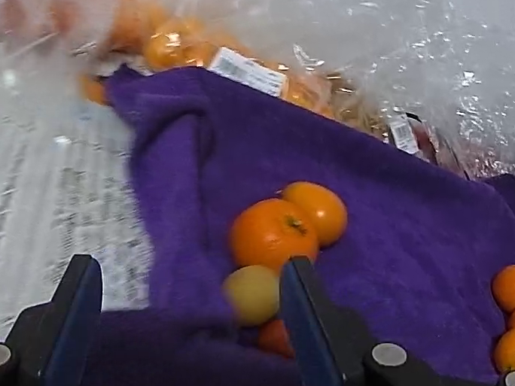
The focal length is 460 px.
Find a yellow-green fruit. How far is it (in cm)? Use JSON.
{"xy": [253, 293], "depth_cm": 18.3}
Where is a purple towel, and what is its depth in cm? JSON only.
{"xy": [387, 199], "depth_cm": 34.1}
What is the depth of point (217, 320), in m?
0.147
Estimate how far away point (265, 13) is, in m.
0.381
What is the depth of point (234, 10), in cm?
37.2
